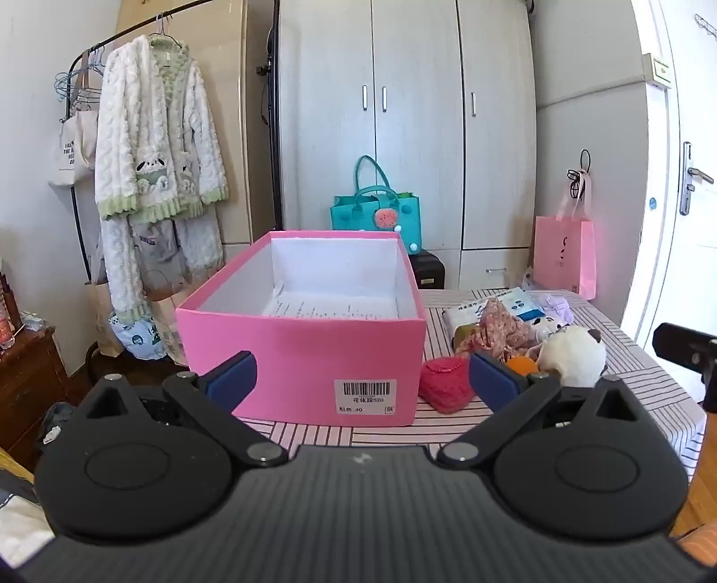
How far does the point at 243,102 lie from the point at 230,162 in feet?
0.841

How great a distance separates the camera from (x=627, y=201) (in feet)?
2.370

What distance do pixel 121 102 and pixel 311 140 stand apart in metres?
0.688

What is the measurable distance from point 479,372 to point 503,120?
1.335m

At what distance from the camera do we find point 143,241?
4.127 ft

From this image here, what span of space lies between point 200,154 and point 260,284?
0.881 metres

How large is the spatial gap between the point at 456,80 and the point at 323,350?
124.4 cm

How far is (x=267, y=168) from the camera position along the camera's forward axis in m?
1.447

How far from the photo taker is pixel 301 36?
1.002 meters

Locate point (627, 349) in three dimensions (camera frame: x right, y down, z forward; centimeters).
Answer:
(38.0, 10.4, 35.5)

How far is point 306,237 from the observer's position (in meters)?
0.508

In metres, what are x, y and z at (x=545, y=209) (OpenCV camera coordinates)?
(0.771, -0.279, 1.229)

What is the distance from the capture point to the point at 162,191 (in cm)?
88.7

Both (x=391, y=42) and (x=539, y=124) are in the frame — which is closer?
(x=391, y=42)

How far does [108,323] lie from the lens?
3.588 ft

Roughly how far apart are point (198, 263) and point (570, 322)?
1.287 metres

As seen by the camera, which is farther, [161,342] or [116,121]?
[161,342]

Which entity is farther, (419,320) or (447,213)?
(447,213)

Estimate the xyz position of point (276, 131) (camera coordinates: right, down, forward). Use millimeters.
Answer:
(-306, -528, 1118)

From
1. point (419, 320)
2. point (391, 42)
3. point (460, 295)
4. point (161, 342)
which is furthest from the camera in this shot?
point (161, 342)

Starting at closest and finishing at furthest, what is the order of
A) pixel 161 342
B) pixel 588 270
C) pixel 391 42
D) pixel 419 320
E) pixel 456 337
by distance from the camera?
pixel 419 320
pixel 456 337
pixel 588 270
pixel 391 42
pixel 161 342

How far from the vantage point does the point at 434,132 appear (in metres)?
1.167

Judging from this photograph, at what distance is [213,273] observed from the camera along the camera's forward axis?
4.135ft
